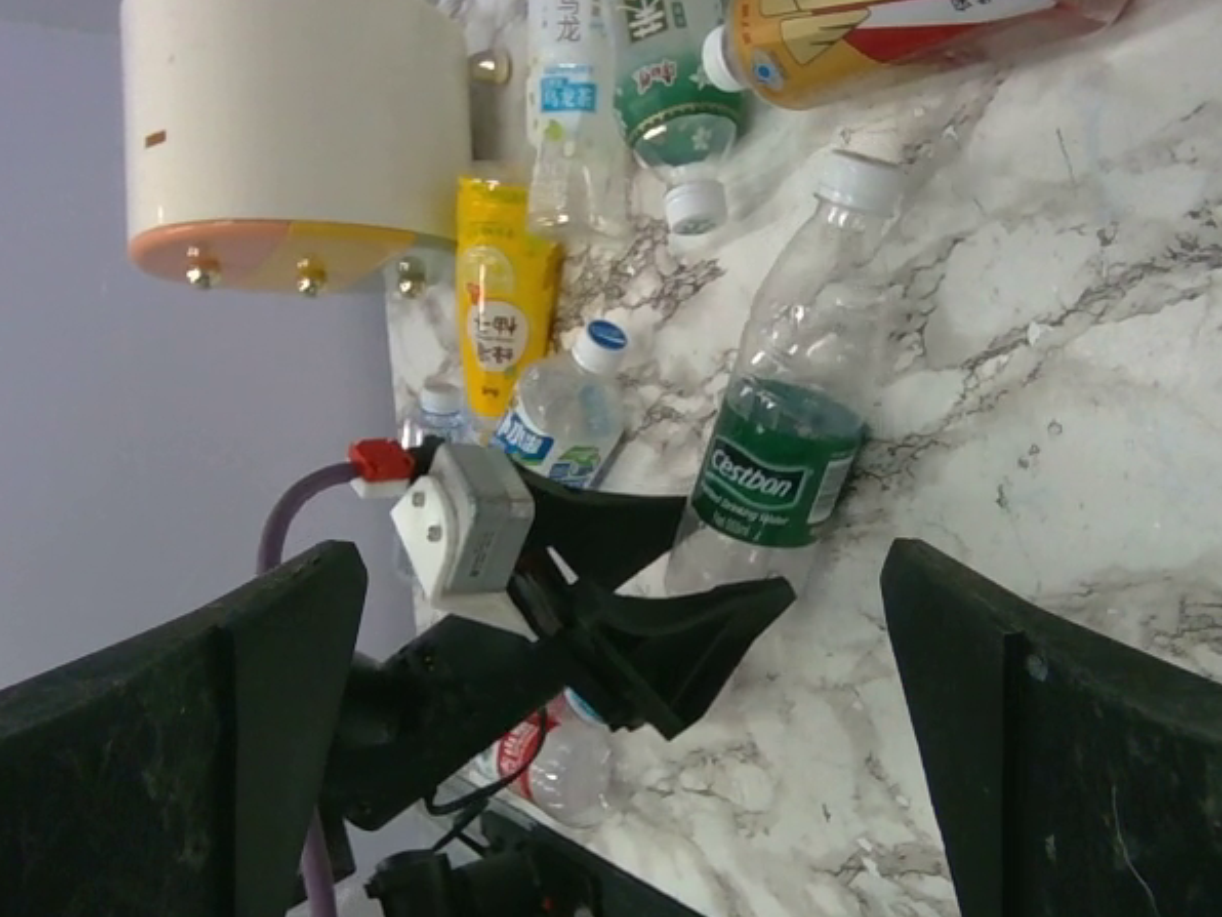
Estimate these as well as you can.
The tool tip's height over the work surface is 23.3 cm.
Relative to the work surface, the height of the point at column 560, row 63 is 5.6 cm.
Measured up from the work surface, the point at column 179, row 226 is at 23.2 cm.
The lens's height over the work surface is 31.2 cm.
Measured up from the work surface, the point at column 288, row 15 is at 16.7 cm.
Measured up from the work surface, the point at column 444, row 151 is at 6.1 cm.
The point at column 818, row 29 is 6.3 cm above the work surface.
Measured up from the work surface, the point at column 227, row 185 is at 20.7 cm.
